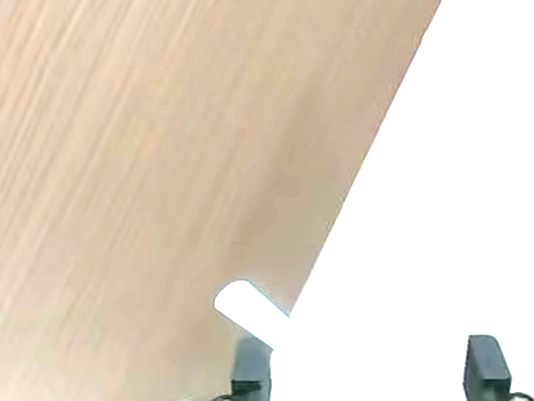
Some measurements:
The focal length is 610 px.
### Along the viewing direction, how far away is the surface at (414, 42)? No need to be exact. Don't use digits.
Seven hundred twenty-six millimetres

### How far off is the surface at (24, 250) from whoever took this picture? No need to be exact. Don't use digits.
Three hundred eighty-eight millimetres

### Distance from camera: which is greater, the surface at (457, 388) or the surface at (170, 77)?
The surface at (457, 388)

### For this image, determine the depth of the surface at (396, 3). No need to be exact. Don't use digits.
Six hundred forty-three millimetres

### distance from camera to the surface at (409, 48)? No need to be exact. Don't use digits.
Seven hundred twenty-two millimetres

